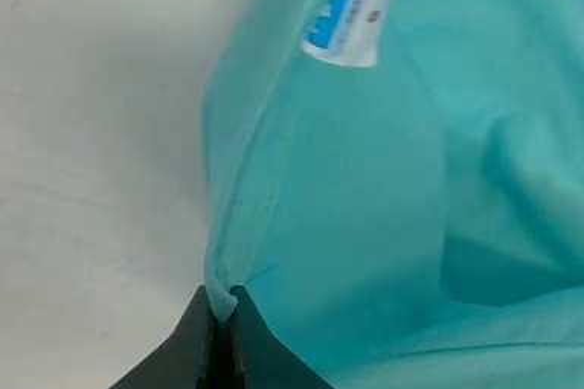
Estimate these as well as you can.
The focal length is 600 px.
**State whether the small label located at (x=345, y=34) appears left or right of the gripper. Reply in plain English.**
Compared with the jaws, the small label located at (x=345, y=34) is off to the right.

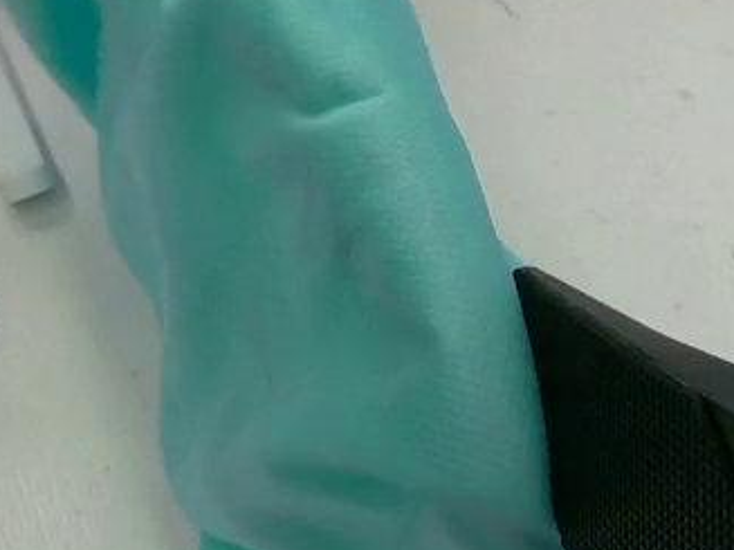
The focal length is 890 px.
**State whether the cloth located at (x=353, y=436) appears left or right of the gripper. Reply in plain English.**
Compared with the jaws, the cloth located at (x=353, y=436) is off to the right.

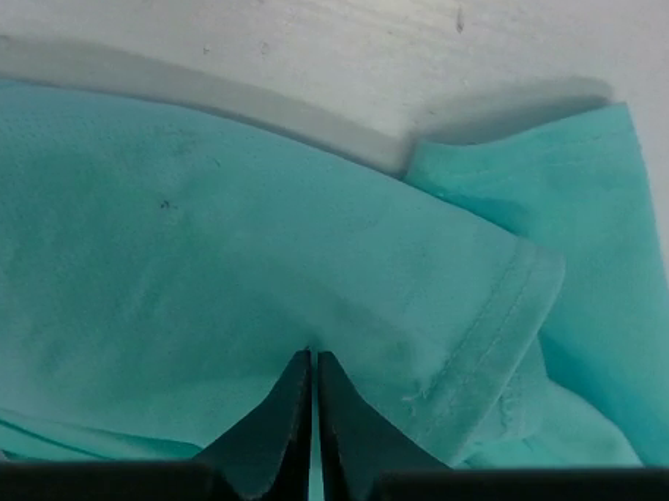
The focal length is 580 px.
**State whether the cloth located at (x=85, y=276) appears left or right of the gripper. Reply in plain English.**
Compared with the jaws, the cloth located at (x=85, y=276) is off to the left.

